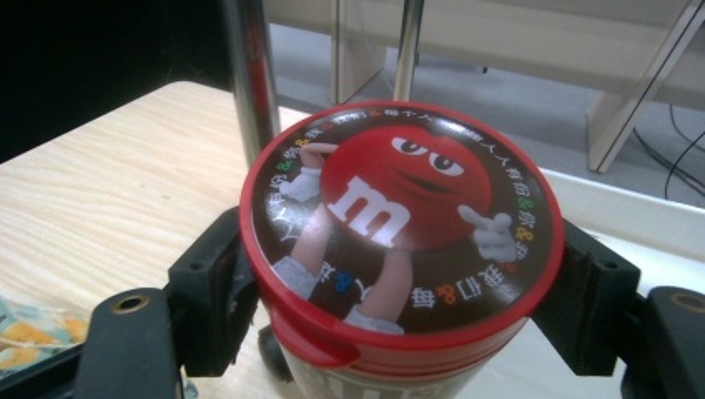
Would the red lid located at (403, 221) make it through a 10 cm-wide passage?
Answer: yes
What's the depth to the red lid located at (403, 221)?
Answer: 7.2 cm
